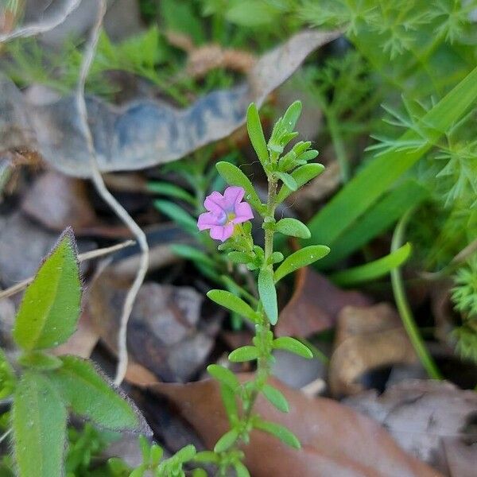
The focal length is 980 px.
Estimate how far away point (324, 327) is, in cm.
20.1
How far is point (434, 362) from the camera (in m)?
0.200
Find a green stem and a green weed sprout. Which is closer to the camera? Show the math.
Green stem: pixel (405, 304), depth: about 20.4 cm
Green weed sprout: pixel (269, 273), depth: about 14.9 cm
Depths: 14.9 < 20.4
Closer to the camera: green weed sprout
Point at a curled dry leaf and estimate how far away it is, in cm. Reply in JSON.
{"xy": [154, 325], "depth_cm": 20.0}
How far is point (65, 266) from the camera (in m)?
0.160
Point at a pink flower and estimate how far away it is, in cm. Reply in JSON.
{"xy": [224, 213], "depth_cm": 14.9}
